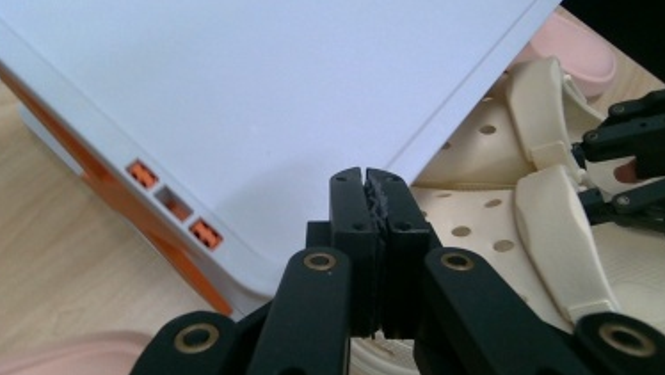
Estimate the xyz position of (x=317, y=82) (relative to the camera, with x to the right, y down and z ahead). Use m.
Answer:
(-0.006, -0.040, 0.147)

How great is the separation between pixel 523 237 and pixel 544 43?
11.73 inches

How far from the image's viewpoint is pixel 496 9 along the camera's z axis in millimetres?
193

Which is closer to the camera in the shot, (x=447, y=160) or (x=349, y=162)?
(x=349, y=162)

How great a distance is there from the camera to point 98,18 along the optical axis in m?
0.138

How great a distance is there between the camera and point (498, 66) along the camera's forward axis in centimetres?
17.2

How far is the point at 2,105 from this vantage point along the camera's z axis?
0.292 m

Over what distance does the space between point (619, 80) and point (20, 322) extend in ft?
1.991

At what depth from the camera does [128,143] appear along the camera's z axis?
0.362 feet

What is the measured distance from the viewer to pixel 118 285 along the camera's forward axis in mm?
253

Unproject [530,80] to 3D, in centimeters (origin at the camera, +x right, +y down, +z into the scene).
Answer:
(11.3, -6.1, 22.2)

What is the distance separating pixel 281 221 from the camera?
118 millimetres

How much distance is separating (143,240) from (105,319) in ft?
0.182

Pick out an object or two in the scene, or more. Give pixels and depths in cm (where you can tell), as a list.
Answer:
- clogs [482,214]
- white box lid [242,89]: 13.8 cm

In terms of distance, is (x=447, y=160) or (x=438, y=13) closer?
(x=438, y=13)

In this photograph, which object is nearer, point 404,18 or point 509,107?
point 404,18

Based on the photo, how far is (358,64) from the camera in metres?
0.155
